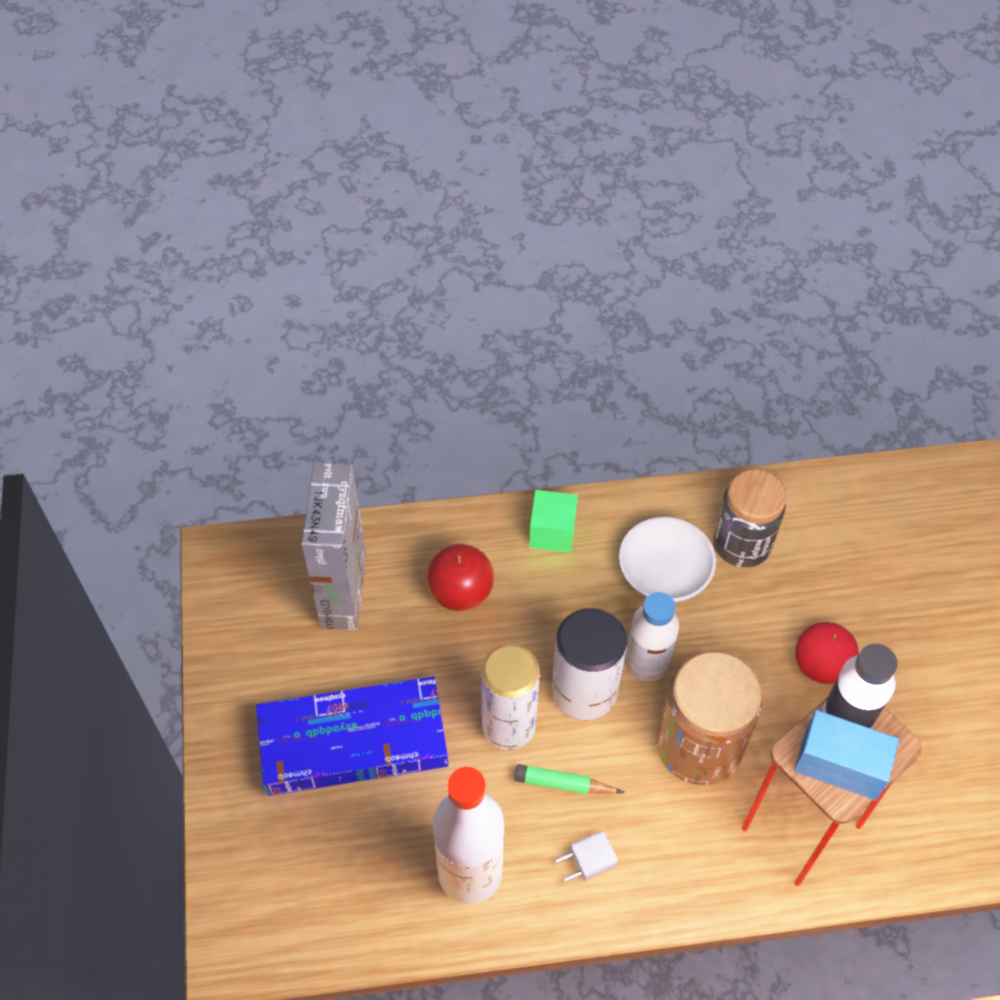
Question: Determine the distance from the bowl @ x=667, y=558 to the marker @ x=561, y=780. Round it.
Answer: 0.3 m

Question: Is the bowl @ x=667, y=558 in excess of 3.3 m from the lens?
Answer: nope

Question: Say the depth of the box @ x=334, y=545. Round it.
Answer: 1.3 m

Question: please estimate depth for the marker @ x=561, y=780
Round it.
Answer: 1.3 m

